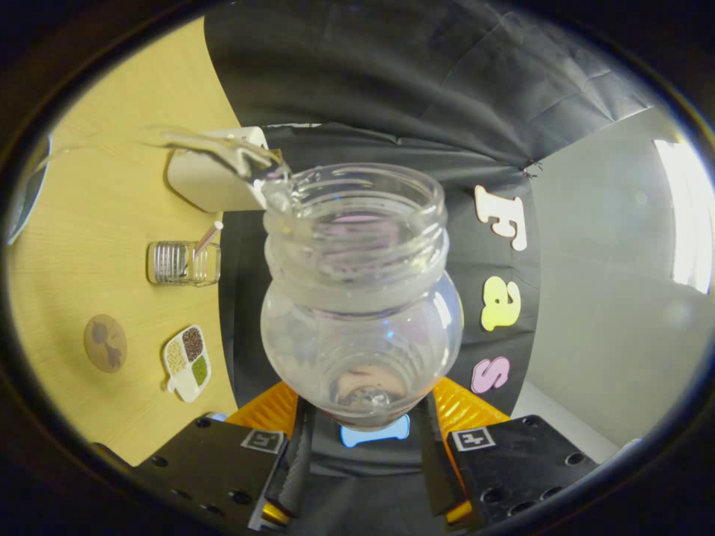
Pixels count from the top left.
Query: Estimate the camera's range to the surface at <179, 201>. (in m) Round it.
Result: around 0.36 m
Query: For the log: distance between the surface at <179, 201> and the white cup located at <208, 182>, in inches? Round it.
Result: around 4 in
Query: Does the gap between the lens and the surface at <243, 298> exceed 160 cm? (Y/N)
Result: N
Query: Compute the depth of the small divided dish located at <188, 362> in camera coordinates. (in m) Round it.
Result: around 0.35 m
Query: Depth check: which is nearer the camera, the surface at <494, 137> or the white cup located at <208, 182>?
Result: the white cup located at <208, 182>
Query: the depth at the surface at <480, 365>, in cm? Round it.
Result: around 81 cm
